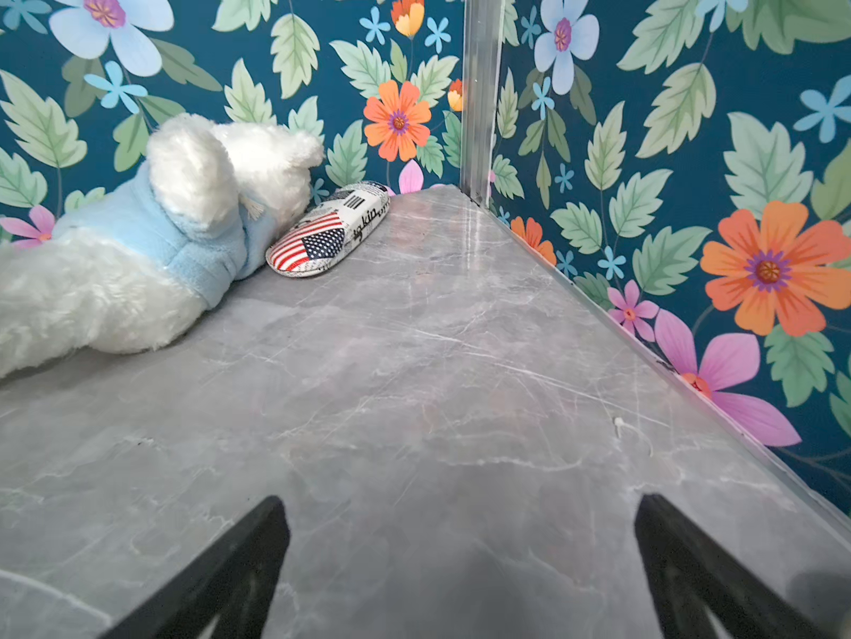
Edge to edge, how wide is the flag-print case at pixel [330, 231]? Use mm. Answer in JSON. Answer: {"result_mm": 59}
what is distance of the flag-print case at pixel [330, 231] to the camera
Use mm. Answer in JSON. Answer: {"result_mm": 339}
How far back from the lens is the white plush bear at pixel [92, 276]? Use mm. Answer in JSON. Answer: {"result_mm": 211}
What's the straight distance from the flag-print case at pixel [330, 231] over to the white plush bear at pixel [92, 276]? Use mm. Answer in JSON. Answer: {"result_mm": 169}
